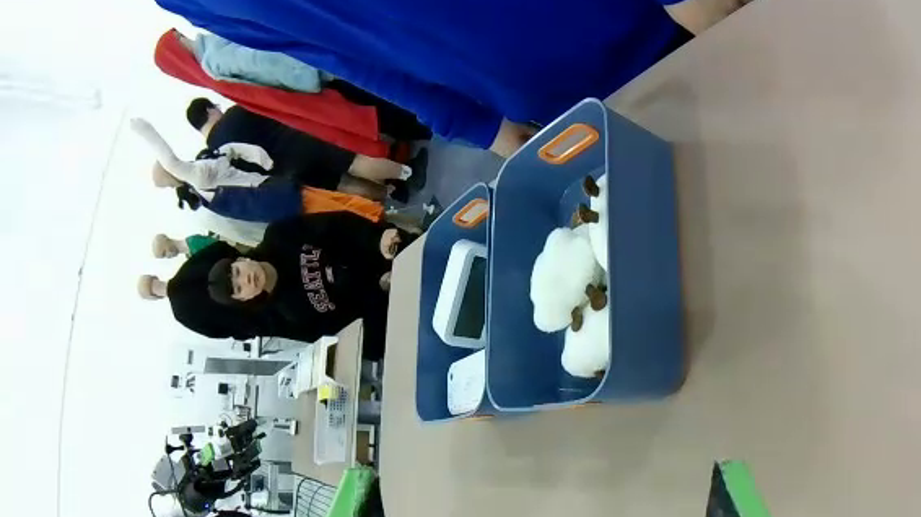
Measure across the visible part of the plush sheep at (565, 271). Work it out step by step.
Real size ≈ 8.8 cm
Edge pixels: (559, 228), (572, 321)
Size in pixels = √((572 − 559)² + (321 − 228)²) = 94 px
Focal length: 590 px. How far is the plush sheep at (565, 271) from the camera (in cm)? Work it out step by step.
Depth = focal length × real size / size in pixels = 590 × 8.8 / 94 = 55.2 cm
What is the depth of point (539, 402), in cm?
62.2
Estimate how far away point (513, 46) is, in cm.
64.1
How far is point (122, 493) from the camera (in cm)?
310.5
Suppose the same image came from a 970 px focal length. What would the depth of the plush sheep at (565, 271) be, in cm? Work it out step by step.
Depth = focal length × real size / size in pixels = 970 × 8.8 / 94 = 90.8 cm
